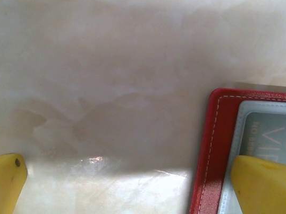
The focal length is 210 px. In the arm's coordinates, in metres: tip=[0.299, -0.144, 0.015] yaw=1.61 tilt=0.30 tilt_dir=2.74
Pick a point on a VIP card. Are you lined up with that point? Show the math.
VIP card: pixel (273, 134)
Spot straight below the gripper: (126, 160)
Offset right in the picture ≈ 0.066 m
Offset up in the picture ≈ 0.013 m
Picture right, in the arm's axes = (cos(yaw), sin(yaw)) = (cos(1.61), sin(1.61)) = (-0.039, 0.999)
Picture up, in the arm's axes = (-sin(yaw), cos(yaw)) = (-0.999, -0.039)
Move = offset right * picture right + offset up * picture up = 0.066 * (-0.039, 0.999) + 0.013 * (-0.999, -0.039) = (-0.016, 0.065) m
Target = tip + move = (0.299, -0.144) + (-0.016, 0.065) = (0.283, -0.079) m
Distance to move = sqrt((-0.016)^2 + 0.065^2) = 0.067 m
Lined up (within 0.02 m)? 0.067 >= 0.02, so no
